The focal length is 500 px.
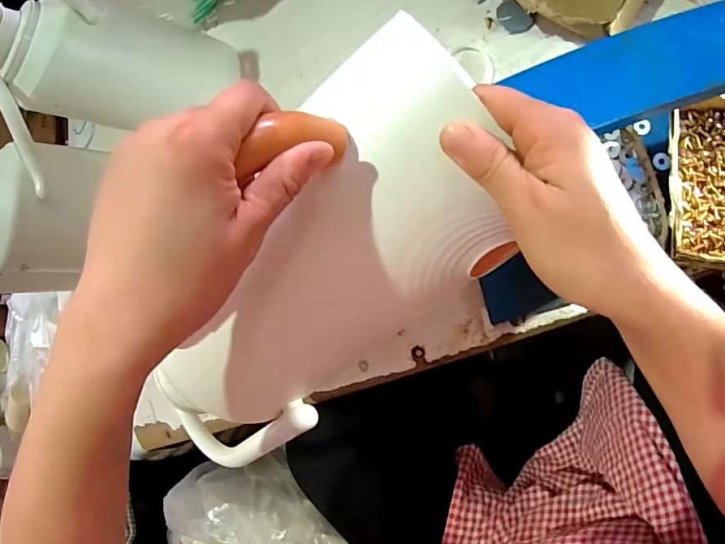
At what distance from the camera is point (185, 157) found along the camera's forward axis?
0.589ft

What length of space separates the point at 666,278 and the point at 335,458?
1.368 feet

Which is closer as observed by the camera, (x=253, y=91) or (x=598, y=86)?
(x=253, y=91)

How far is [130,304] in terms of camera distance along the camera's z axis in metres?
0.183

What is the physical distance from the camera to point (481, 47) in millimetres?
462

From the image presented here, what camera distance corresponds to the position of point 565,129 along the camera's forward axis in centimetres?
20.0

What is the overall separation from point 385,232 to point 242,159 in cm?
8.9

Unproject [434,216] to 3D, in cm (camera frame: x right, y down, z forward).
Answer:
(3.7, -2.9, 25.4)

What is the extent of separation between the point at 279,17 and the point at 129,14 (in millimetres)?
207

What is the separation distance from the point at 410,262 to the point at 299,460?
366mm

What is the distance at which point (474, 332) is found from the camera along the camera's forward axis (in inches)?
17.84

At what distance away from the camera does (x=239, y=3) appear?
681 millimetres

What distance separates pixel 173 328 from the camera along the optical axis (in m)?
0.197

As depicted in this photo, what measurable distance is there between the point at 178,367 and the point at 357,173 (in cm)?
19.3

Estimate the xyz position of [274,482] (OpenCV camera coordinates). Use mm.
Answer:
(-131, 298, 666)

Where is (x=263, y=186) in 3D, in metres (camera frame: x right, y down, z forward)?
(-0.042, -0.037, 0.211)

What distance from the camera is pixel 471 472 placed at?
1.780ft

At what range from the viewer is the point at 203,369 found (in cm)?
32.7

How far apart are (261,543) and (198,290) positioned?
0.533m
